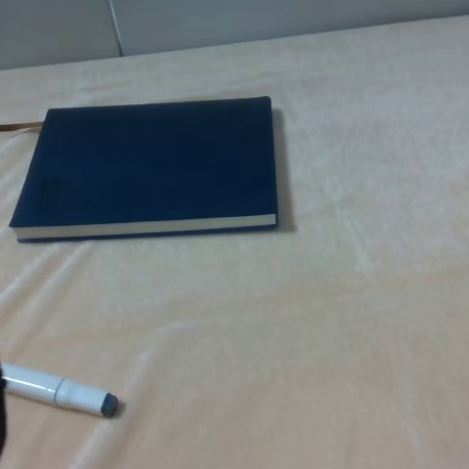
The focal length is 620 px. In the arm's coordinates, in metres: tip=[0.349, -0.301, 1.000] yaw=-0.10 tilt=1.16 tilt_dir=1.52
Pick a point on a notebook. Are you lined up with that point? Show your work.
Notebook: pixel (174, 168)
Where the gripper would land if lowered straight down: below the picture
Offset right in the picture ≈ -0.053 m
Offset up in the picture ≈ 0.333 m
Picture right, in the arm's axes = (cos(yaw), sin(yaw)) = (cos(-0.10), sin(-0.10)) = (0.995, -0.100)
Picture up, in the arm's axes = (-sin(yaw), cos(yaw)) = (0.100, 0.995)
Move = offset right × picture right + offset up × picture up = -0.053 × (0.995, -0.100) + 0.333 × (0.100, 0.995) = (-0.019, 0.337) m
Target = tip + move = (0.349, -0.301) + (-0.019, 0.337) = (0.330, 0.036) m
Distance to move = √((-0.019)² + 0.337²) = 0.338 m
Lined up (within 0.02 m)? 0.338 ≥ 0.02, so no
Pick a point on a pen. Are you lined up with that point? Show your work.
Pen: pixel (58, 391)
Where the gripper would land if lowered straight down: below the picture
Offset right in the picture ≈ -0.118 m
Offset up in the picture ≈ 0.134 m
Picture right, in the arm's axes = (cos(yaw), sin(yaw)) = (cos(-0.10), sin(-0.10)) = (0.995, -0.100)
Picture up, in the arm's axes = (-sin(yaw), cos(yaw)) = (0.100, 0.995)
Move = offset right × picture right + offset up × picture up = -0.118 × (0.995, -0.100) + 0.134 × (0.100, 0.995) = (-0.104, 0.145) m
Target = tip + move = (0.349, -0.301) + (-0.104, 0.145) = (0.245, -0.156) m
Distance to move = √((-0.104)² + 0.145²) = 0.178 m
Lined up (within 0.02 m)? 0.178 ≥ 0.02, so no
